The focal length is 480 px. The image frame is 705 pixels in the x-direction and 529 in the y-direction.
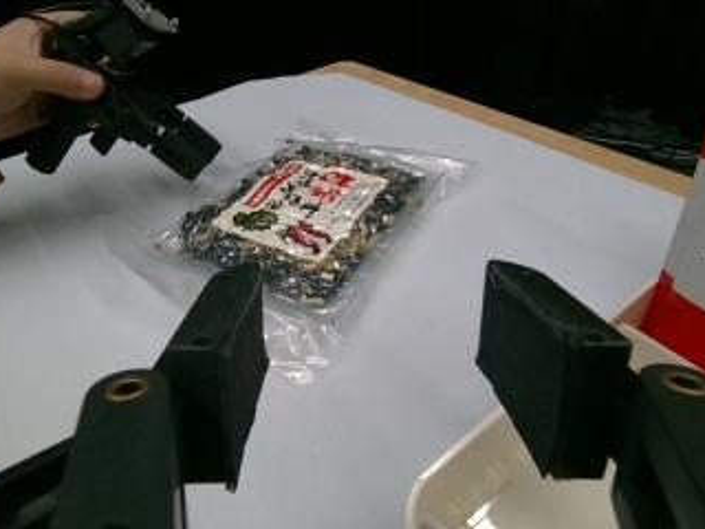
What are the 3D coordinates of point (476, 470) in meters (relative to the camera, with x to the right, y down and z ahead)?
(0.052, 0.087, 0.203)

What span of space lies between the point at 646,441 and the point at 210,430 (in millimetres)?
60

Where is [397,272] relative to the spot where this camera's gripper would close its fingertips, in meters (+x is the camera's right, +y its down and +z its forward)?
(0.028, -0.001, 0.231)

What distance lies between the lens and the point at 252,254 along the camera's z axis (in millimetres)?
344

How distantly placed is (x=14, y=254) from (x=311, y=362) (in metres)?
0.28

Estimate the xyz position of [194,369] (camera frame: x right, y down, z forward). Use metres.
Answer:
(-0.023, 0.015, 0.068)

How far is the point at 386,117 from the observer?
1.766 ft

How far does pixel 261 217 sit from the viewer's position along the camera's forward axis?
0.37 m

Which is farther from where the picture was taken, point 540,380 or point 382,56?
point 382,56

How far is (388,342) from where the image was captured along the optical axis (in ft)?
0.97

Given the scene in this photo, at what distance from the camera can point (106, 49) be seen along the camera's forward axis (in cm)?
34.3

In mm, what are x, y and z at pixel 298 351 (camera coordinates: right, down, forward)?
(-33, 52, 287)

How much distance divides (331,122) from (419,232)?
0.22 meters

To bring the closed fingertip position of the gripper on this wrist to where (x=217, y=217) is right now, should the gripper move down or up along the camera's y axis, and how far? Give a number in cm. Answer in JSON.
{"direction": "up", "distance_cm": 4.4}

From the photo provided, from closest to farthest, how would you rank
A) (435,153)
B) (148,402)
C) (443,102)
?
(148,402) → (435,153) → (443,102)

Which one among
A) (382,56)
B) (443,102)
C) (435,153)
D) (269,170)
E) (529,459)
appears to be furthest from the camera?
(382,56)

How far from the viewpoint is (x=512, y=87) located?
1.62 m

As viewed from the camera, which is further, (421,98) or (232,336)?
(421,98)

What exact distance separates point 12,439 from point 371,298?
0.731 ft

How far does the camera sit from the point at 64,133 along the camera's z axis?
0.37 metres

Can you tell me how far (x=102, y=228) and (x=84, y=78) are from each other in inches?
4.91

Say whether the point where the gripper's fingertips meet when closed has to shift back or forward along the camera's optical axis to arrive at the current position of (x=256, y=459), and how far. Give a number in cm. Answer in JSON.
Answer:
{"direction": "forward", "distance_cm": 12.7}

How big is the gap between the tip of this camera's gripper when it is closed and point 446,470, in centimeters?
10.7

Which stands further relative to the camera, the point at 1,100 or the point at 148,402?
the point at 1,100

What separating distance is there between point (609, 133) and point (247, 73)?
4.720ft

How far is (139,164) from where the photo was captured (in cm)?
47.6

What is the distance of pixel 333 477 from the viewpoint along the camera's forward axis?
233 mm
